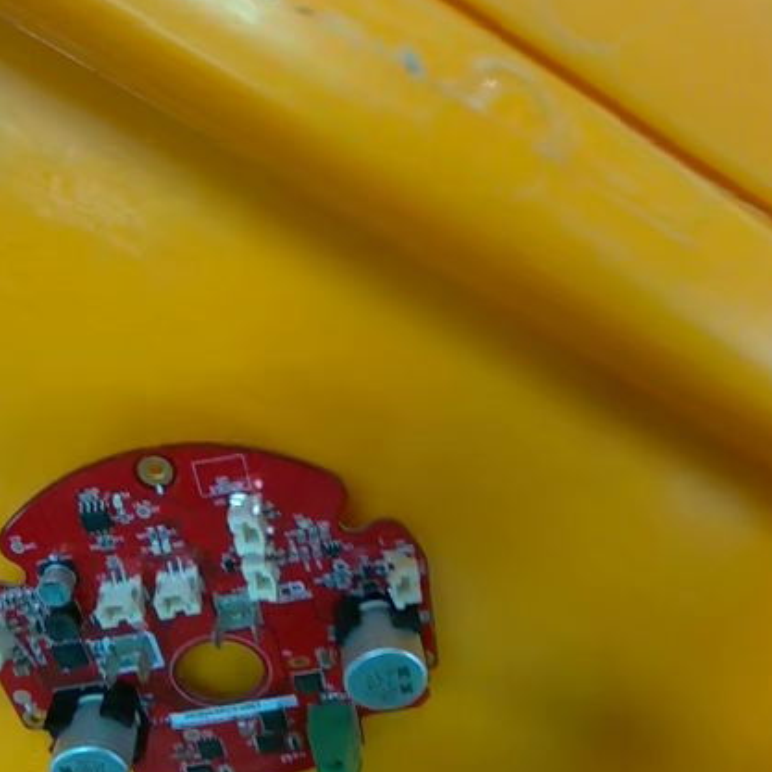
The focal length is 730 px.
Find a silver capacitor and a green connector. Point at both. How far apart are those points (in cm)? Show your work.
Silver capacitor: at (380, 665), depth ≈ 13.6 cm
Green connector: at (334, 734), depth ≈ 15.7 cm
Gap across the image ≈ 2.2 cm
Depth gap = 15.7 - 13.6 = 2.1 cm
Distance = sqrt(gap across the image^2 + depth gap^2) = sqrt(2.2^2 + 2.1^2) = 3.0 cm
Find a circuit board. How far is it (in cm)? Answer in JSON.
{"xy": [126, 569], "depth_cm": 14.1}
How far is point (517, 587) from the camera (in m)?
0.157
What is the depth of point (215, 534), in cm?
13.9
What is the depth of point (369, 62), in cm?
6.4
